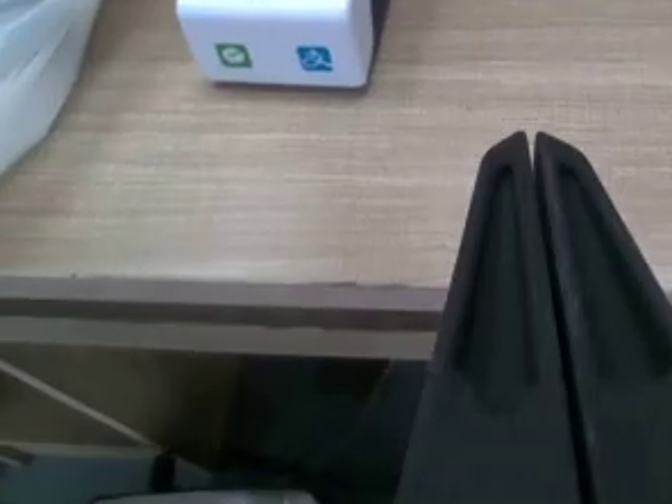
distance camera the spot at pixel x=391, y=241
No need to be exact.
approx. 35 centimetres
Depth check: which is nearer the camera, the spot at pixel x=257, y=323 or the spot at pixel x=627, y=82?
the spot at pixel x=627, y=82
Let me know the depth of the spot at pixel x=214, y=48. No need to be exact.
approx. 39 centimetres
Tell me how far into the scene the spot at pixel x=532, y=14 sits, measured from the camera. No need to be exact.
approx. 41 centimetres
